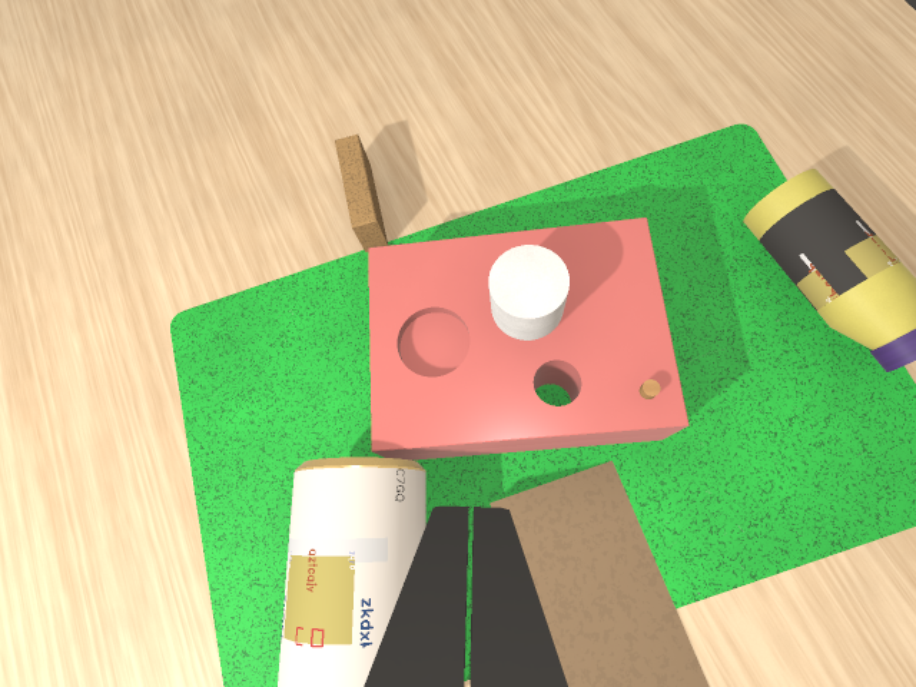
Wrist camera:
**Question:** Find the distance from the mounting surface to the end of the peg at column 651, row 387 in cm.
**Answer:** 0.7 cm

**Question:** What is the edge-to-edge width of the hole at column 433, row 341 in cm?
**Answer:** 3.8 cm

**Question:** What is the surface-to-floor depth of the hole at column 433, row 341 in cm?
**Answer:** 0.8 cm

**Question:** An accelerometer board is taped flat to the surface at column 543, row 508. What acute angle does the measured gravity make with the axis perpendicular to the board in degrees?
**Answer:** 15°

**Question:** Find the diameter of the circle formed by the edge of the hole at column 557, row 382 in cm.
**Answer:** 2.3 cm

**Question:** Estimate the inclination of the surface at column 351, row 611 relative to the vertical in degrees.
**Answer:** 78°

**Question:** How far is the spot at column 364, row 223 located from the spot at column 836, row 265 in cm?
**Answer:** 25.8 cm

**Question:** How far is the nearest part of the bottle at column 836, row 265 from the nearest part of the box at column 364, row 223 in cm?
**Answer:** 21.5 cm

